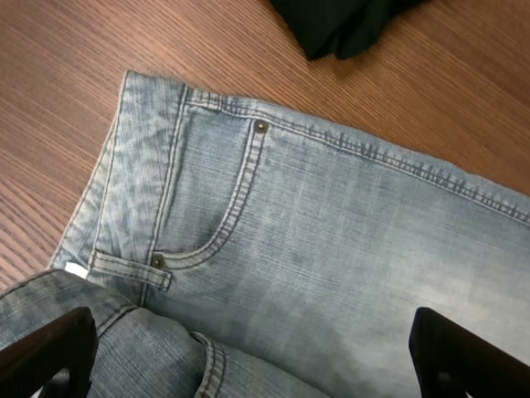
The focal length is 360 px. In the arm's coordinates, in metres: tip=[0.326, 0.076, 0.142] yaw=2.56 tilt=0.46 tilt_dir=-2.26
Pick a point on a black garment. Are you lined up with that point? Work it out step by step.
Black garment: pixel (336, 27)
Going straight down, the gripper lands at: (243, 247)
Gap right in the image ≈ 0.054 m
Gap up in the image ≈ 0.138 m
Image right, in the arm's axes = (cos(yaw), sin(yaw)) = (cos(2.56), sin(2.56)) = (-0.836, 0.549)
Image up, in the arm's axes = (-sin(yaw), cos(yaw)) = (-0.549, -0.836)
Move = gap right · image right + gap up · image up = 0.054 · (-0.836, 0.549) + 0.138 · (-0.549, -0.836) = (-0.121, -0.086) m
Goal = tip + move = (0.326, 0.076) + (-0.121, -0.086) = (0.205, -0.010) m
Distance to move = √((-0.121)² + (-0.086)²) = 0.148 m
Lined up (within 0.02 m)? 0.148 ≥ 0.02, so no
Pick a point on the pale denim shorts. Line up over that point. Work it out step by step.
Pale denim shorts: pixel (274, 230)
Going straight down, the gripper lands at: (243, 247)
Gap right in the image ≈ 0.021 m
Gap up in the image ≈ 0.012 m
Image right, in the arm's axes = (cos(yaw), sin(yaw)) = (cos(2.56), sin(2.56)) = (-0.836, 0.549)
Image up, in the arm's axes = (-sin(yaw), cos(yaw)) = (-0.549, -0.836)
Move = gap right · image right + gap up · image up = 0.021 · (-0.836, 0.549) + 0.012 · (-0.549, -0.836) = (-0.024, 0.001) m
Goal = tip + move = (0.326, 0.076) + (-0.024, 0.001) = (0.302, 0.077) m
Distance to move = √((-0.024)² + 0.001²) = 0.024 m
Lined up before moving (within 0.02 m)? 0.024 ≥ 0.02, so no
